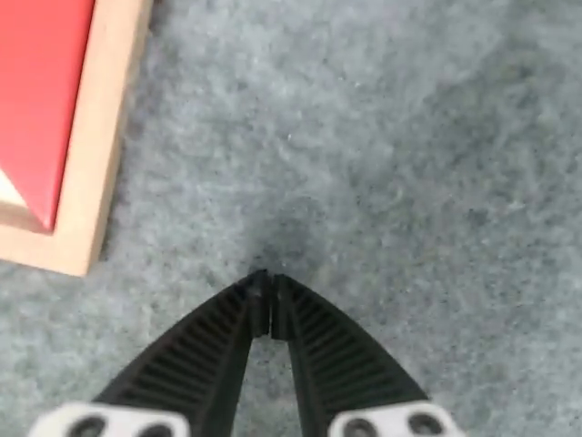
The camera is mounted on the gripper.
As for the spot at (x=42, y=36) and the spot at (x=199, y=245), the farther away is the spot at (x=199, y=245).
The spot at (x=42, y=36) and the tray near (x=101, y=147) are 3 cm apart.
The range from the camera to the tray near (x=101, y=147) is 10 cm.
Seen from the camera, the spot at (x=370, y=156) lies at a depth of 11 cm.
